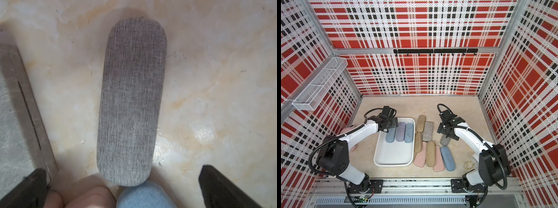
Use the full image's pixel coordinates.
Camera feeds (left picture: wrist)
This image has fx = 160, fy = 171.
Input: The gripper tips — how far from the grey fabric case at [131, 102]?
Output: 2.9 inches
